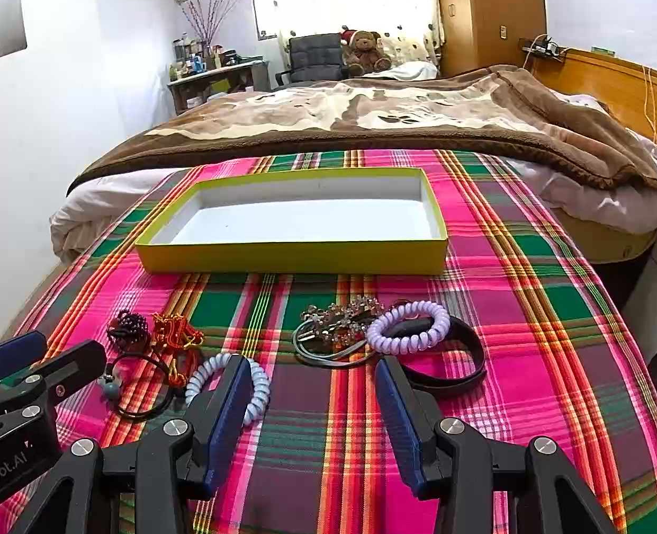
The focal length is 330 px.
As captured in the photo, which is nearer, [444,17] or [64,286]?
[64,286]

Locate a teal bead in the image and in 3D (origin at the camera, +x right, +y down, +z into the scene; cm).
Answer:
(110, 390), at (-14.4, 8.1, 17.0)

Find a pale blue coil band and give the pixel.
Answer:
[261,389]

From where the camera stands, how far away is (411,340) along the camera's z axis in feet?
0.539

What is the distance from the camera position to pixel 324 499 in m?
0.126

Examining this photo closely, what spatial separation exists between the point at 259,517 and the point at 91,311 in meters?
0.247

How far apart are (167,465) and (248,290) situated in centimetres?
20.3

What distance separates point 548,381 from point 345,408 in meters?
0.130

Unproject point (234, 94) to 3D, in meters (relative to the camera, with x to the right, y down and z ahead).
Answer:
(-0.540, -1.031, 1.688)

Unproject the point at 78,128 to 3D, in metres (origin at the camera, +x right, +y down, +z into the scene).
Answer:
(-1.330, -0.776, 1.259)

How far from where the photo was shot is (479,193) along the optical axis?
0.359m

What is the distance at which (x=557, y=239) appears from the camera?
274 millimetres

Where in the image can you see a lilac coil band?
(408, 332)

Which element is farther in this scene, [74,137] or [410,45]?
[410,45]

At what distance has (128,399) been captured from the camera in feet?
0.575

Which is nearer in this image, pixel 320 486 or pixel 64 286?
pixel 320 486

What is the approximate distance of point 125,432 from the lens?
0.155 meters

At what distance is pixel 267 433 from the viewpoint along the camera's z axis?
15.8 cm

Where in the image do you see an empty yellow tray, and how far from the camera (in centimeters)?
(291, 260), 25.6 centimeters

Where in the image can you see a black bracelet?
(450, 366)

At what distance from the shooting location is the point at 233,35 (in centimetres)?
217.7

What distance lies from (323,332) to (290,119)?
3.012ft
